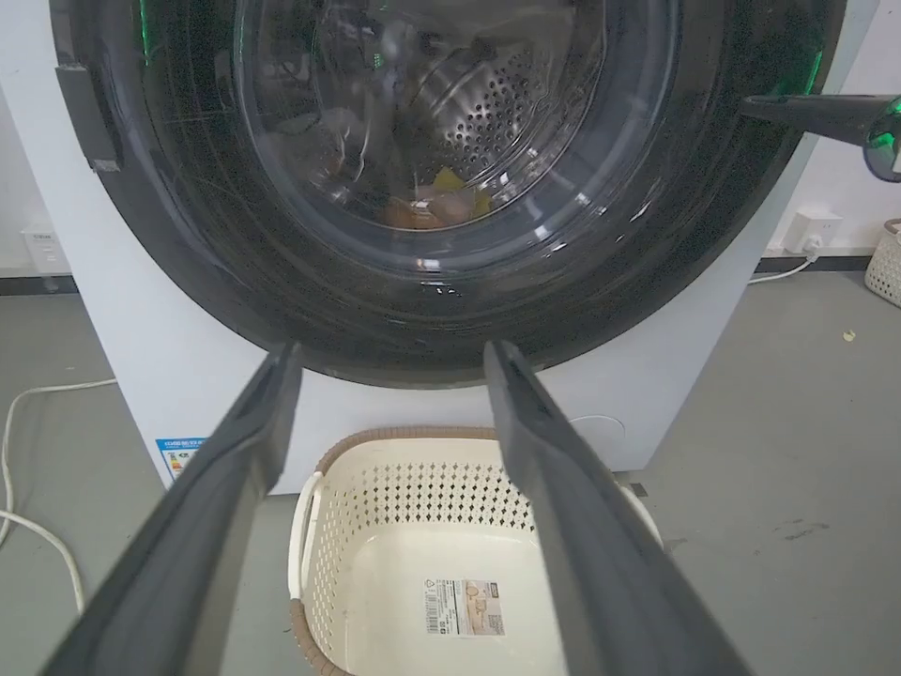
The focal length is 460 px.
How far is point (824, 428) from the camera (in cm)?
71.3
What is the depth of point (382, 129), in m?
0.366
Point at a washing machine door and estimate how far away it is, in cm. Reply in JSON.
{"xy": [195, 234], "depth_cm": 33.0}
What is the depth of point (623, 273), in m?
0.377
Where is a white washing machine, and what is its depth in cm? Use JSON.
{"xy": [176, 356], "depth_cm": 42.7}
